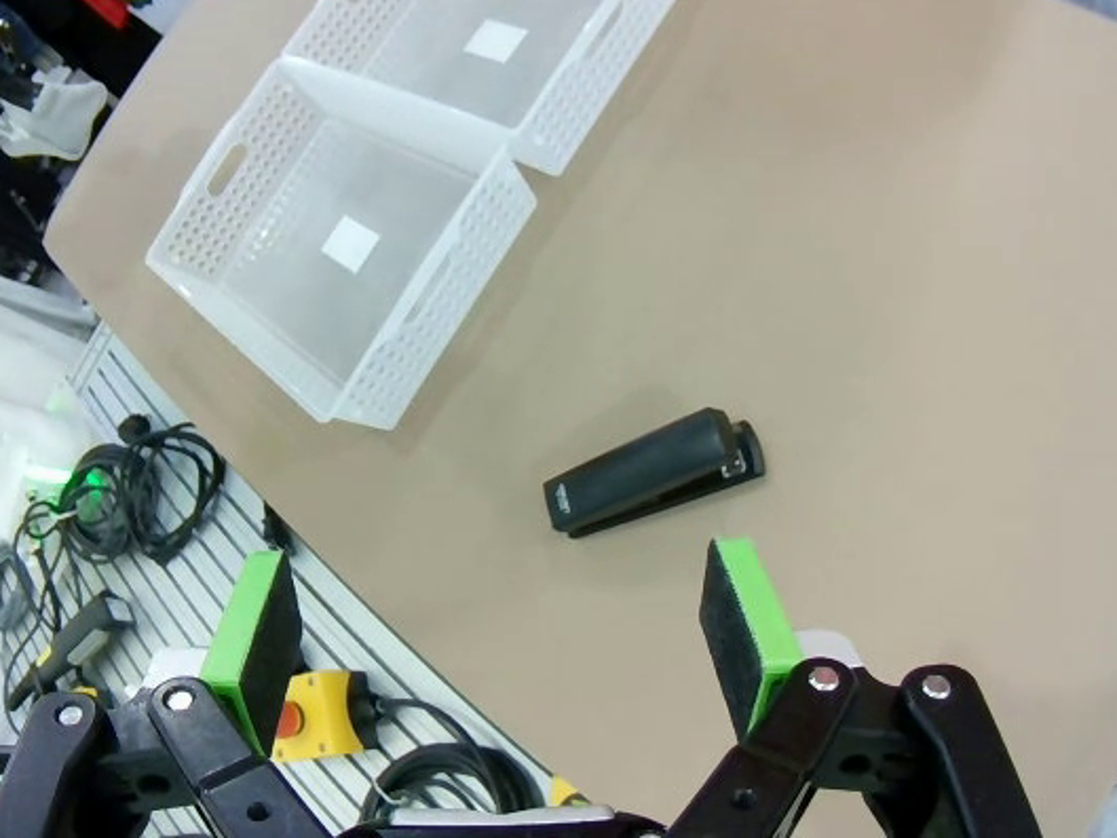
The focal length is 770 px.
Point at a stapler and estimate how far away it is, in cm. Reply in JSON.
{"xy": [651, 473], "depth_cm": 38.3}
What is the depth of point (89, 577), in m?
0.85
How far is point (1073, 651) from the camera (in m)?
0.29
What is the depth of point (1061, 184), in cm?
35.8
